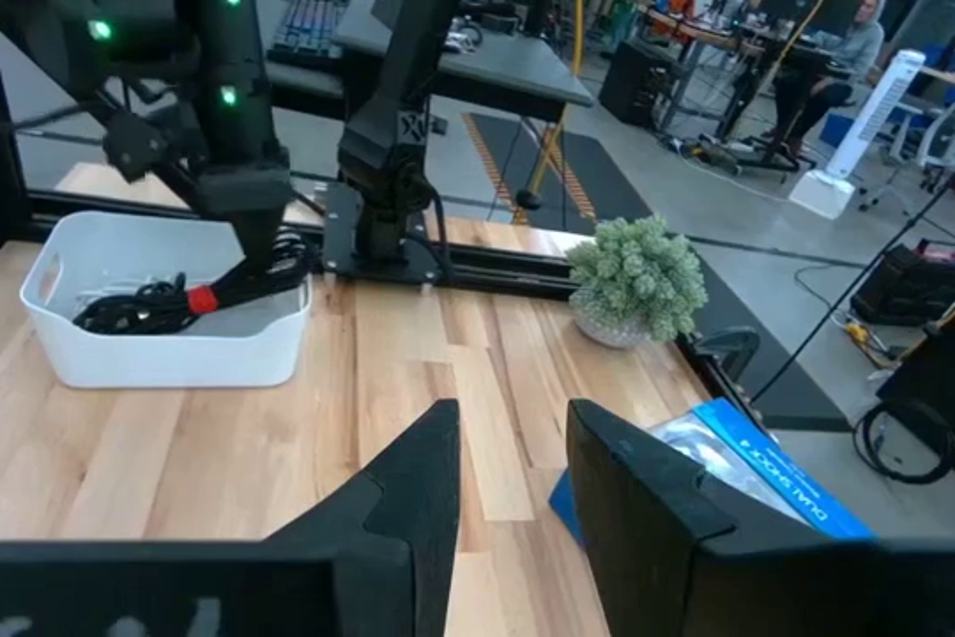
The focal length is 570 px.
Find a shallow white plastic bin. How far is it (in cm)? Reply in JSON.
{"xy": [106, 250], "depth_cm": 48.2}
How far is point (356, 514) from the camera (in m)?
0.063
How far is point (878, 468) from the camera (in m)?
1.959
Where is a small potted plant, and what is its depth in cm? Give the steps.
Location: (637, 299)
Edges: (579, 289), (701, 271)
Size in pixels = √((701 − 579)² + (289 − 271)²) = 123 px
Physical size ≈ 12.8 cm
Distance = focal length × physical size / size in pixels = 570 × 12.8 / 123 = 59.3 cm
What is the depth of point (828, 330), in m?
2.767
